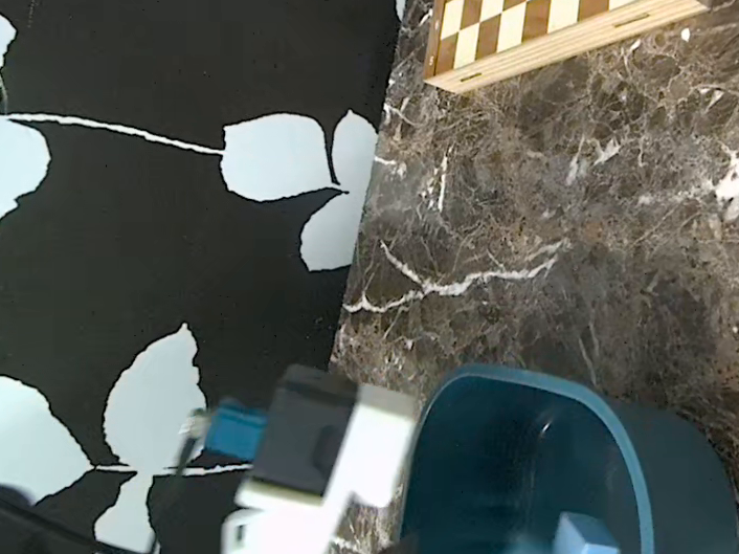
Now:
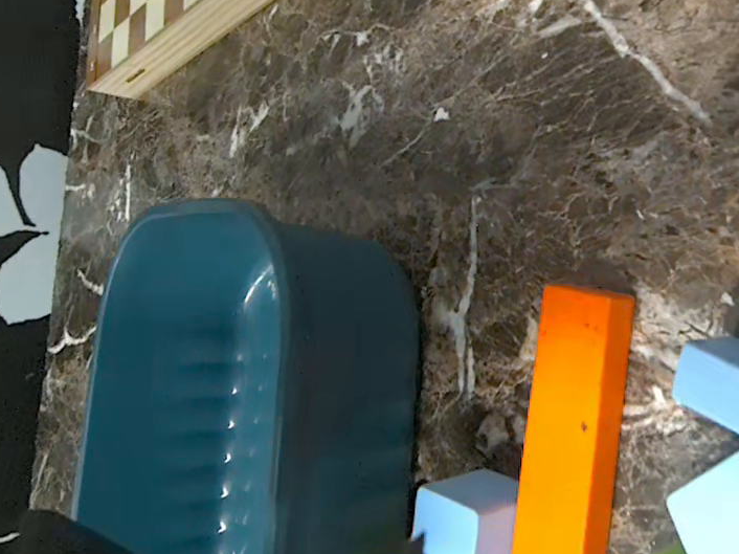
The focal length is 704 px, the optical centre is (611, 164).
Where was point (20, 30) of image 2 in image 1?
[349, 3]
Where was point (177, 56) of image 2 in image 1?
[516, 67]
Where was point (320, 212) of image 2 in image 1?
[679, 277]
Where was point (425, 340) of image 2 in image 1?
out of view
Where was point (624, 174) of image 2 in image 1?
out of view
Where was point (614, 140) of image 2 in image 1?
out of view
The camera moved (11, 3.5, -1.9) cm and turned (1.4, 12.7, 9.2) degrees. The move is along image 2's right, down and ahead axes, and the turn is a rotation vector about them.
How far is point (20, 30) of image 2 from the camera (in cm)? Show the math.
In image 1: (349, 3)
Lens distortion: small, but non-square pixels can throw off triangulation
Depth ~ 60.3 cm
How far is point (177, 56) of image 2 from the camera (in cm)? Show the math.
In image 1: (516, 67)
Lens distortion: small
Corrected for the turn = (516, 67) rotated by (-1.4, -12.7, -9.2) degrees = (336, 110)
Disparity in x = 336 - 177 = 159 px
Pixels from centre = 336 - 611 = -275 px
Depth = (focal length * move right - pixels from centre * move ahead) / disparity = (704 * 11 - (-275) * (-1.9)) / 159 = (7744 - 522.5) / 159 = 7221.5 / 159 = 45.4 cm
